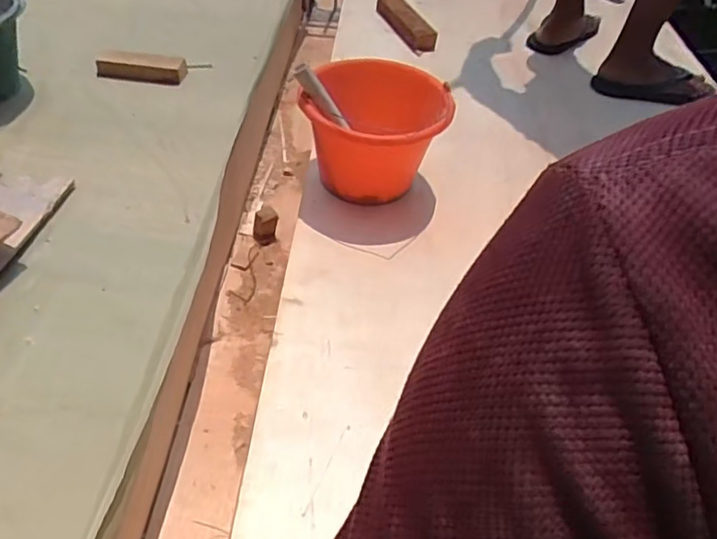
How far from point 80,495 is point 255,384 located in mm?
424

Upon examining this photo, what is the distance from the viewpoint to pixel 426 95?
1026 mm

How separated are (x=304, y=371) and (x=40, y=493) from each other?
0.318 metres

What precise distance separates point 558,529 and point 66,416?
67.2cm

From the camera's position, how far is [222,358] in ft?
3.434

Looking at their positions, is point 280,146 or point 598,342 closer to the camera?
point 598,342

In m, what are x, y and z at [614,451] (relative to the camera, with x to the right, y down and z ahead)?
(0.052, 0.037, 0.129)

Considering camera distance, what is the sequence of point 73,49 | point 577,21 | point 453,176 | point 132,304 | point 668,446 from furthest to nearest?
point 577,21
point 73,49
point 453,176
point 132,304
point 668,446

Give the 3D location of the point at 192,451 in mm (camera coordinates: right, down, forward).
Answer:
(-258, 282, 924)

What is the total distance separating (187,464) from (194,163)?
1.668 feet

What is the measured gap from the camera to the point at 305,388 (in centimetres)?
73.9

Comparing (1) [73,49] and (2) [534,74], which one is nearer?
(1) [73,49]

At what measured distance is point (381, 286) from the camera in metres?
0.864

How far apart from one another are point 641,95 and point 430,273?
2.619 feet

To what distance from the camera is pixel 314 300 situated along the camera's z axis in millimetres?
833

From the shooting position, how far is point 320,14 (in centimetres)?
211.0

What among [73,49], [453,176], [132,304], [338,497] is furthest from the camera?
[73,49]

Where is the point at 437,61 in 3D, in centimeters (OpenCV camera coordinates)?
(18.8, -50.3, 148.0)

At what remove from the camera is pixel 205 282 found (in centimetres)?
116.9

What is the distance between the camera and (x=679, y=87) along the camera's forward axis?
4.524 ft

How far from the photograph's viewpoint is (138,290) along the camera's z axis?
2.758 ft

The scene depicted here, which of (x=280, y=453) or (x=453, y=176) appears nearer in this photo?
(x=280, y=453)

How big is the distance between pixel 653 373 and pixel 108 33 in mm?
1533
